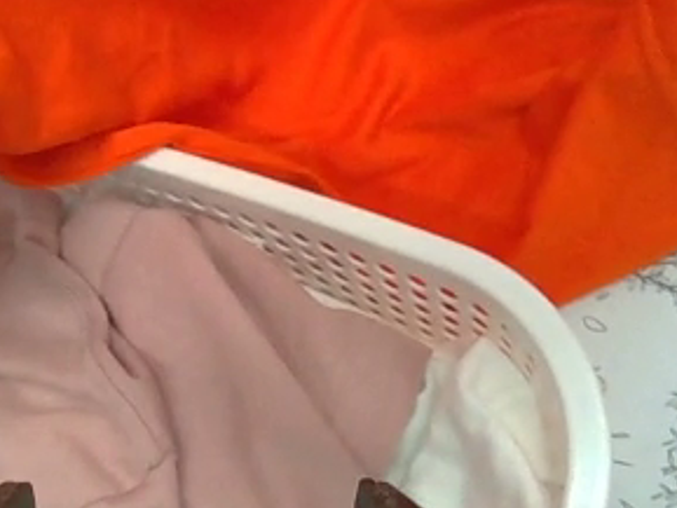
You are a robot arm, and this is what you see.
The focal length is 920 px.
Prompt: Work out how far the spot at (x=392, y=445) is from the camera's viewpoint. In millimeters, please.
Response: 318 millimeters

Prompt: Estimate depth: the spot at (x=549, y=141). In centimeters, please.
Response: 36.7 centimeters

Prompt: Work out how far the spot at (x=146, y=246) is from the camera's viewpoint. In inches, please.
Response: 13.4 inches

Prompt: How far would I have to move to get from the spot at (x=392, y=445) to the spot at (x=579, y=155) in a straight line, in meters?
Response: 0.125 meters

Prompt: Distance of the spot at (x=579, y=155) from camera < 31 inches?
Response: yes

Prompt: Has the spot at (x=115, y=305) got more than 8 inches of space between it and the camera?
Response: yes

